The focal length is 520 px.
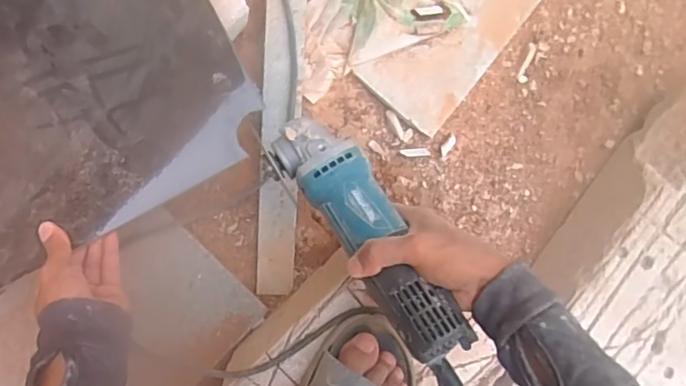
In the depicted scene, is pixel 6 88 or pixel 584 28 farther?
pixel 584 28

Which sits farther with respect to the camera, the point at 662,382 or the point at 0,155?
the point at 662,382

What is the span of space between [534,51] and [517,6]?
5.8cm

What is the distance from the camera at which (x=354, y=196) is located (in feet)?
1.481

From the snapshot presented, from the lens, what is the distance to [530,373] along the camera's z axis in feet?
1.274

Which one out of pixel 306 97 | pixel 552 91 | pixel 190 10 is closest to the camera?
pixel 190 10

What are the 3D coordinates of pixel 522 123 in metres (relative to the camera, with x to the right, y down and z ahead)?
(0.216, -0.084, 0.669)

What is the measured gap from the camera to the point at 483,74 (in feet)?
2.131

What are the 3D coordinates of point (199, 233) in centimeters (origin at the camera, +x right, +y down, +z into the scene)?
(-16.4, 4.7, 58.4)

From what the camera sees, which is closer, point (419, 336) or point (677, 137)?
point (419, 336)

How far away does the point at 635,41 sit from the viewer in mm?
705

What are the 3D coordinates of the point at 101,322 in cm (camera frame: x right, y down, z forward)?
(-18.8, 10.1, 38.9)

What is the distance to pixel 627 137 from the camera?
684mm

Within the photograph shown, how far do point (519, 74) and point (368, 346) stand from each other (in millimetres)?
385

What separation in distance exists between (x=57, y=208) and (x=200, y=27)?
0.212 m

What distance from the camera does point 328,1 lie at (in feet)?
1.961

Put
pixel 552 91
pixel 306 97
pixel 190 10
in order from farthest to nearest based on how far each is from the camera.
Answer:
pixel 552 91 → pixel 306 97 → pixel 190 10

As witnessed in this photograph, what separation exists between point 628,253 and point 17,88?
0.633 metres

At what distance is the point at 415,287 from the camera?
42.5cm

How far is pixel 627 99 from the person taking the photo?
2.306ft

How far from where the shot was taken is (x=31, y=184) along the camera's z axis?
44.9 centimetres

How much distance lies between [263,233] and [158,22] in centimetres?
24.8

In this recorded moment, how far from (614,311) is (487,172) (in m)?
0.201
